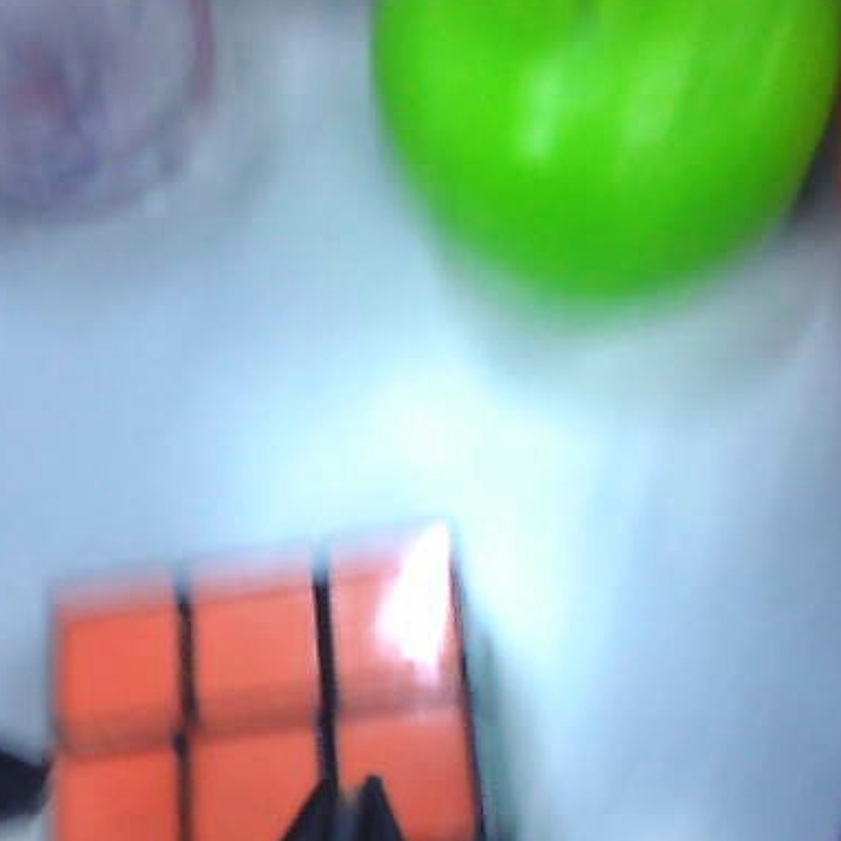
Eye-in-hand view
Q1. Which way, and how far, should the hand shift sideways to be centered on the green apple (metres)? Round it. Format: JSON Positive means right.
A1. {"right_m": 0.03}

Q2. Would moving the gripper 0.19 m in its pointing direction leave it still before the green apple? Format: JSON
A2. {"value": false}

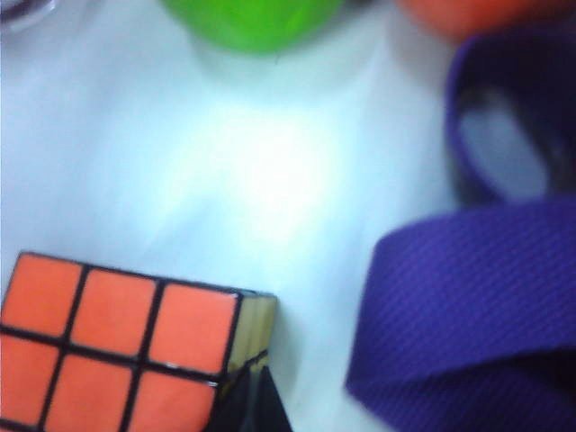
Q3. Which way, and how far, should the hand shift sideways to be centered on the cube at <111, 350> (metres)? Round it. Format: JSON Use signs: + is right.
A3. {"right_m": -0.03}

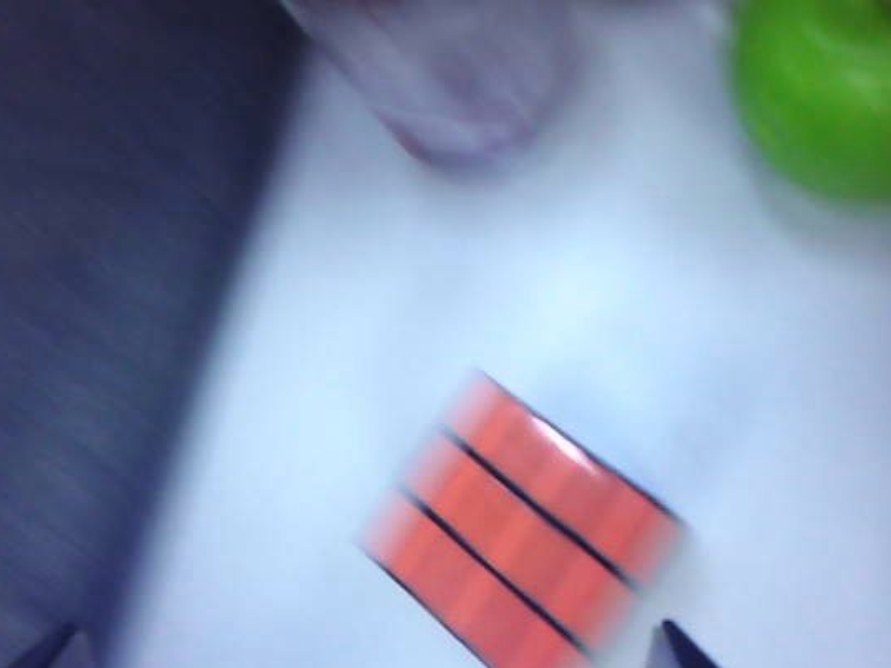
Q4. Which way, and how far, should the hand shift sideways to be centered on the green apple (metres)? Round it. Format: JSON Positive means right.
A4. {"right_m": 0.10}

